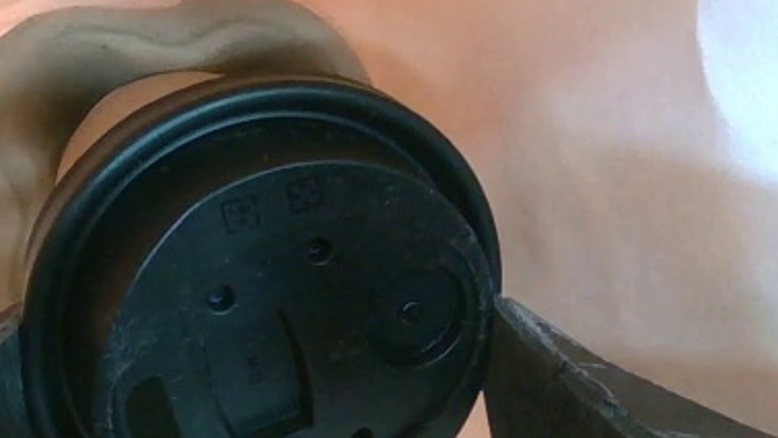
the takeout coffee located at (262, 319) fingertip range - 2.8 centimetres
